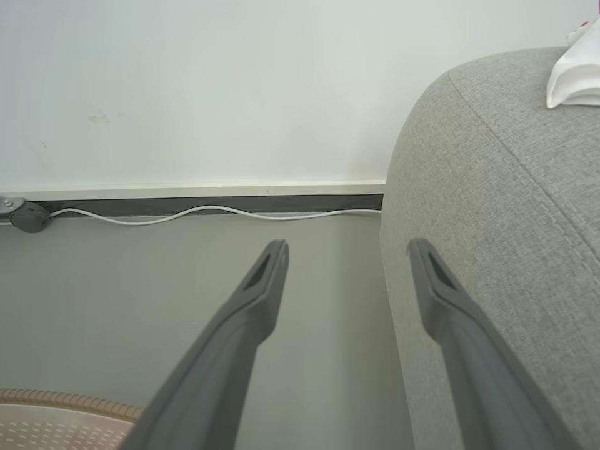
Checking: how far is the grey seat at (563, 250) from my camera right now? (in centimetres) Approximately 10.1 centimetres
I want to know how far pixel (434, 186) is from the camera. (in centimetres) Approximately 18.8 centimetres
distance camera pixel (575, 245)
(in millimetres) Approximately 98 millimetres
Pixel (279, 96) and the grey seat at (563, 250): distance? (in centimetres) Approximately 39.6 centimetres
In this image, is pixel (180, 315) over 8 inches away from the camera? Yep
